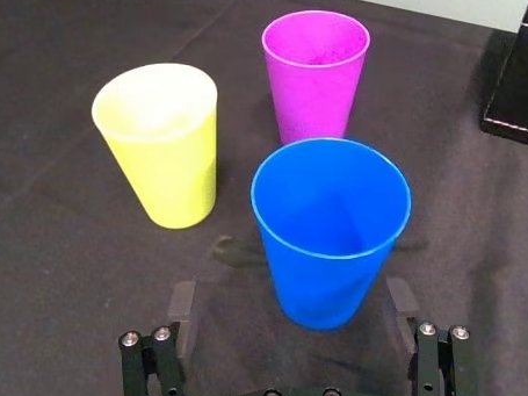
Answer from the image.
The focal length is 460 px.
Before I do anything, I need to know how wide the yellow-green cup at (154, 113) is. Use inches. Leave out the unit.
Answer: 2.1
